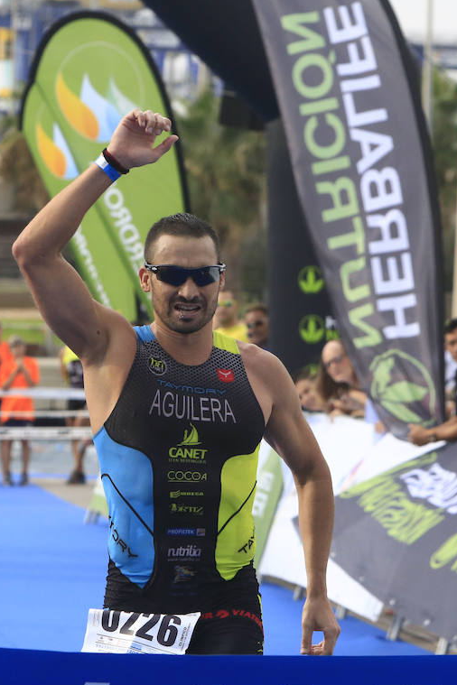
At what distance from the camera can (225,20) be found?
31.5 ft

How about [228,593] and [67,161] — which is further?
[67,161]

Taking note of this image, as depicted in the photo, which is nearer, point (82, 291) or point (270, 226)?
point (82, 291)

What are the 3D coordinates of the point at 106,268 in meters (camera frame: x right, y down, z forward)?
(-1.18, -0.72, 11.88)

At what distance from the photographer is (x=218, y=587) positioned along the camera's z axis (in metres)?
3.32

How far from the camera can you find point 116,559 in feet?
10.9

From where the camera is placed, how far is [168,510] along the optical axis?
3264 millimetres

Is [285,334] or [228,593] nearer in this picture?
[228,593]

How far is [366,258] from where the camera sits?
25.8ft

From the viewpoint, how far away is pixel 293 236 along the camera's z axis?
422 inches

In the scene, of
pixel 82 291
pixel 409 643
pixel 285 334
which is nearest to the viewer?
pixel 82 291

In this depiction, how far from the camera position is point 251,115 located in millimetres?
12140

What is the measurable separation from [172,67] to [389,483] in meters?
73.8

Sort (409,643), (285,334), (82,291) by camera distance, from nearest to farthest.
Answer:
(82,291), (409,643), (285,334)

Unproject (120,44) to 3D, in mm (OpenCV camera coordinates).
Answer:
(-1014, -2799, 11581)

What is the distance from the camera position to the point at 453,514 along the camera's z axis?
6882 millimetres

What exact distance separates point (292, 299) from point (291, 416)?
23.7ft

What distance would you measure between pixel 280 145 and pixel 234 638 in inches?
308

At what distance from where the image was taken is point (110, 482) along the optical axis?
3298mm

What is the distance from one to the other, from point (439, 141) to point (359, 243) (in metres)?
32.2

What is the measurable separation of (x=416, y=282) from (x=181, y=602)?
473 cm

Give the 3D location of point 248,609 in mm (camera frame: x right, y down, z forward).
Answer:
(56, 733, 3361)

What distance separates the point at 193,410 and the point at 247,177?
32911 mm
